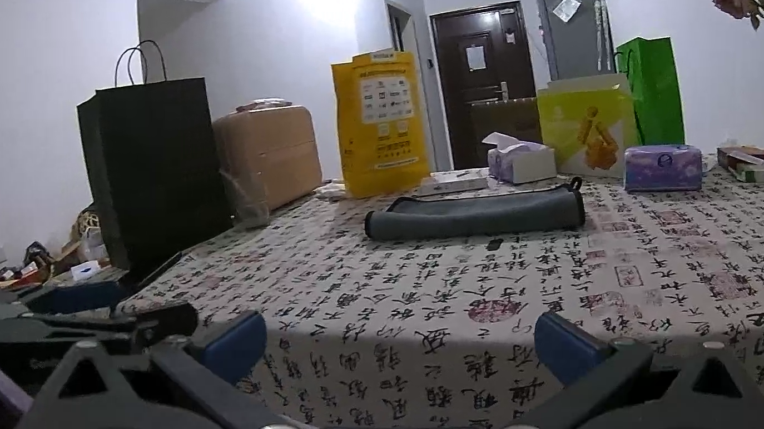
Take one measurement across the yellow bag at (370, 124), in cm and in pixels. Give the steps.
Real span ≈ 18.8 cm
Edges: (338, 129), (421, 118)
Span in the image = √((421 - 338)² + (129 - 118)²) = 84 px
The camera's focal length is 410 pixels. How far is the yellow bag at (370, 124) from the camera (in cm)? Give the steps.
Depth = focal length × real span / span in the image = 410 × 18.8 / 84 = 91.8 cm
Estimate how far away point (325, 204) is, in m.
0.907
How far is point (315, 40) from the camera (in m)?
3.176
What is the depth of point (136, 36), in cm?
250.4
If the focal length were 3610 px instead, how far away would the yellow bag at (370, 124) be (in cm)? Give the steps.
Depth = focal length × real span / span in the image = 3610 × 18.8 / 84 = 808.0 cm
